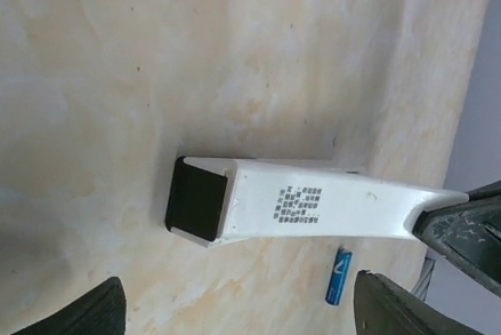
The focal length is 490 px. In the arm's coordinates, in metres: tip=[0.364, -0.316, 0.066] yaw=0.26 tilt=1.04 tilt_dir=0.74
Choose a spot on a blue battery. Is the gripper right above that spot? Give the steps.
Blue battery: pixel (340, 266)
Where the gripper would land: (130, 242)
Offset right in the image ≈ 0.198 m
Offset up in the image ≈ -0.108 m
Image right, in the arm's axes = (cos(yaw), sin(yaw)) = (cos(0.26), sin(0.26)) = (0.966, 0.257)
Image up, in the arm's axes = (-sin(yaw), cos(yaw)) = (-0.257, 0.966)
Move = offset right * image right + offset up * image up = 0.198 * (0.966, 0.257) + (-0.108) * (-0.257, 0.966) = (0.219, -0.053) m
Target = tip + move = (0.364, -0.316) + (0.219, -0.053) = (0.583, -0.369) m
Length of the move = sqrt(0.219^2 + (-0.053)^2) = 0.225 m
Lined up (within 0.02 m)? 0.225 >= 0.02, so no
